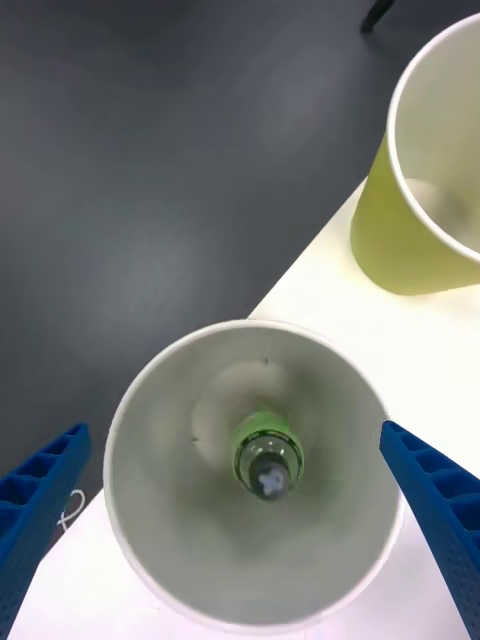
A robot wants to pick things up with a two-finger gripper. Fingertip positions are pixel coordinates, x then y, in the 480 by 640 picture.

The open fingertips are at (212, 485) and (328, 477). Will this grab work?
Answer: Yes

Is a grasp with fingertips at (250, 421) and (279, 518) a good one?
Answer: Yes

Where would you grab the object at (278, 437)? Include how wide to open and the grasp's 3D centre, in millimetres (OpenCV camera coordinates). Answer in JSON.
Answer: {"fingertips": [[232, 512], [289, 417]], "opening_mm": 80, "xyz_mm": [17, 105, 290]}

